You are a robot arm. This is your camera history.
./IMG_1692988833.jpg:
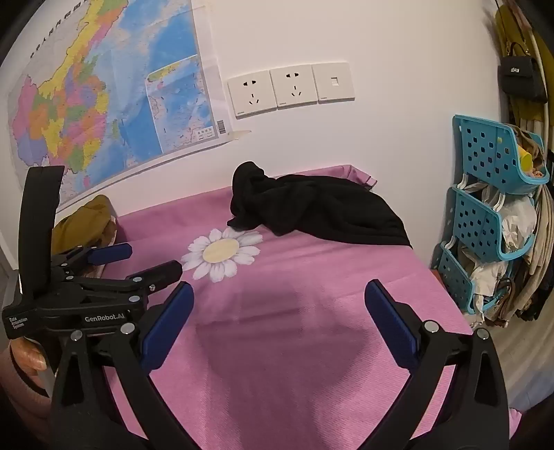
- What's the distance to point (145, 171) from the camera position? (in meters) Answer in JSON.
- {"estimate_m": 0.406}
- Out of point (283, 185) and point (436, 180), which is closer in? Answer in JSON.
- {"estimate": "point (283, 185)"}
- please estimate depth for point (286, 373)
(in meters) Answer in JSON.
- {"estimate_m": 0.152}
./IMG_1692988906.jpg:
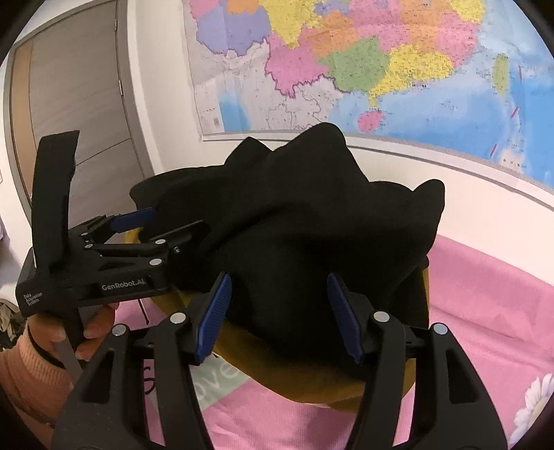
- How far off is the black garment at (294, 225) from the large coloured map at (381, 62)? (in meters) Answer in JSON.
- {"estimate_m": 0.217}
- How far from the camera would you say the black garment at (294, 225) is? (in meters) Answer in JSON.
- {"estimate_m": 0.120}
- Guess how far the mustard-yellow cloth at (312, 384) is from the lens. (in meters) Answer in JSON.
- {"estimate_m": 0.100}
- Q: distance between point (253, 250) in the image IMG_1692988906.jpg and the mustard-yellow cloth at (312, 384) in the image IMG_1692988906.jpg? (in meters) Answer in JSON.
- {"estimate_m": 0.088}
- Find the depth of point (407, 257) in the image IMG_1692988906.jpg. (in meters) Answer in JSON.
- {"estimate_m": 0.101}
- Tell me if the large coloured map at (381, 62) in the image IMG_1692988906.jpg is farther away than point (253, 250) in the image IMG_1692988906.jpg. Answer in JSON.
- {"estimate": true}
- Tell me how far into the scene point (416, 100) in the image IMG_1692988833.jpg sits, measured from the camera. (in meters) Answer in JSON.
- {"estimate_m": 0.342}
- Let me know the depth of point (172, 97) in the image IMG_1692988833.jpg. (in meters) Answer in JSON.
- {"estimate_m": 0.329}
